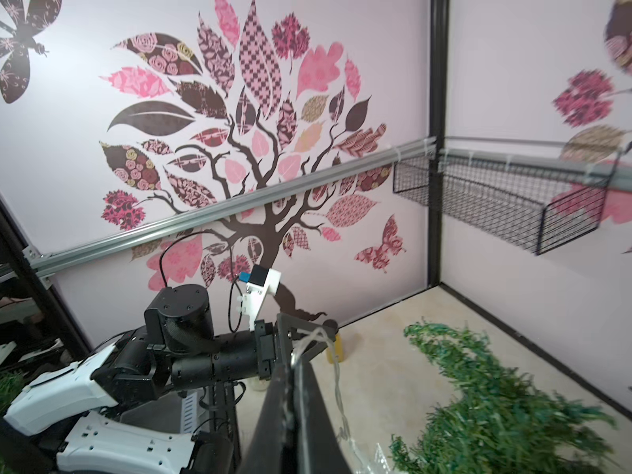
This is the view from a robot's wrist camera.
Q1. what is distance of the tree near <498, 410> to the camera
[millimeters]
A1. about 223 millimeters

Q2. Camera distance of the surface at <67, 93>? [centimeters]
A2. about 45.0 centimeters

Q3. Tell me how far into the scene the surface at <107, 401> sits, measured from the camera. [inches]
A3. about 13.3 inches

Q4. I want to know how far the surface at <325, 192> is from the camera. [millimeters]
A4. about 725 millimeters

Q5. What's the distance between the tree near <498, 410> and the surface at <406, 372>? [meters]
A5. about 0.511 meters

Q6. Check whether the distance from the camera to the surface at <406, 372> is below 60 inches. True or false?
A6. true

